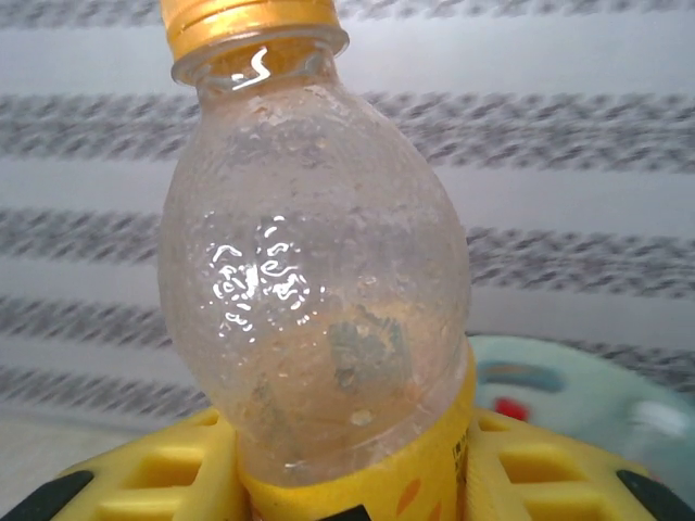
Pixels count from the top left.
The spot at pixel (193, 386) appears at a camera distance of 62.5 cm.
The orange-capped bottle @ (316, 282) appears at a camera distance of 6.8 cm.
The spot at pixel (299, 331) appears at a camera distance of 6.7 cm.
The spot at pixel (367, 404) appears at a camera distance of 6.7 cm.
